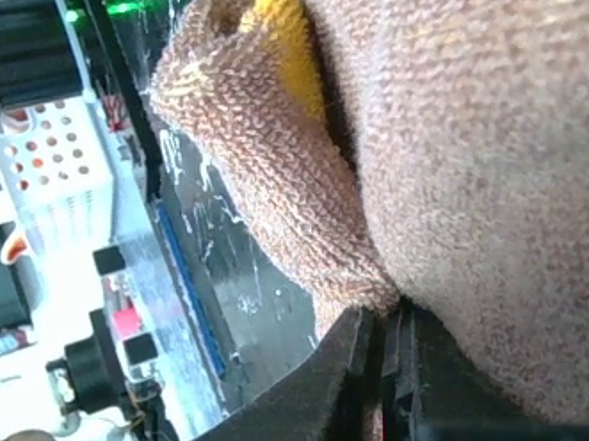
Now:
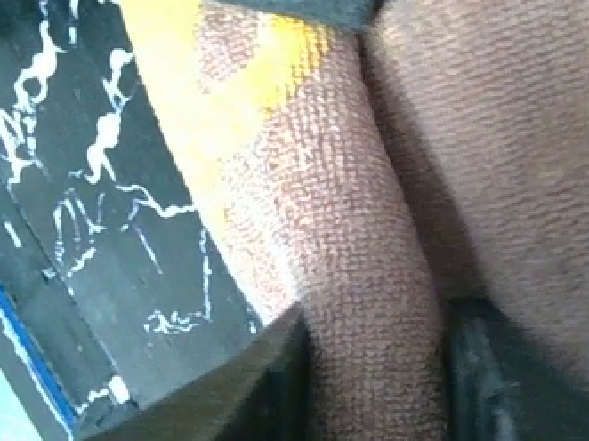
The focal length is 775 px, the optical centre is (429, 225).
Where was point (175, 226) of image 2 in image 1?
[239, 231]
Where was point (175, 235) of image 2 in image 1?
[239, 237]
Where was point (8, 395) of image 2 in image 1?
[195, 347]
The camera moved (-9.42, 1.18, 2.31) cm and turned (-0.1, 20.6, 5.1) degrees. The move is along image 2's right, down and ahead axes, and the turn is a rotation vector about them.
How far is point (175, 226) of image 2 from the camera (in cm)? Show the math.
Same point in image 1: (239, 231)
Lens distortion: small
Corrected for the turn = (239, 231) rotated by (0.1, -20.6, -5.1) degrees = (-99, 264)
Disparity in x = -99 - 175 = -274 px
Pixels from centre = -99 - 429 = -528 px
Depth = (focal length * move right - pixels from centre * move ahead) / disparity = (775 * (-9.42) - (-528) * 2.31) / (-274) = (-7300.5 - (-1219.68)) / (-274) = -6080.82 / (-274) = 22.2 cm
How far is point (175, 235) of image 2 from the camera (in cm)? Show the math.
Same point in image 1: (239, 237)
Lens distortion: small
Corrected for the turn = (239, 237) rotated by (0.1, -20.6, -5.1) degrees = (-98, 271)
Disparity in x = -98 - 175 = -273 px
Pixels from centre = -98 - 429 = -527 px
Depth = (focal length * move right - pixels from centre * move ahead) / disparity = (775 * (-9.42) - (-527) * 2.31) / (-273) = (-7300.5 - (-1217.37)) / (-273) = -6083.13 / (-273) = 22.3 cm
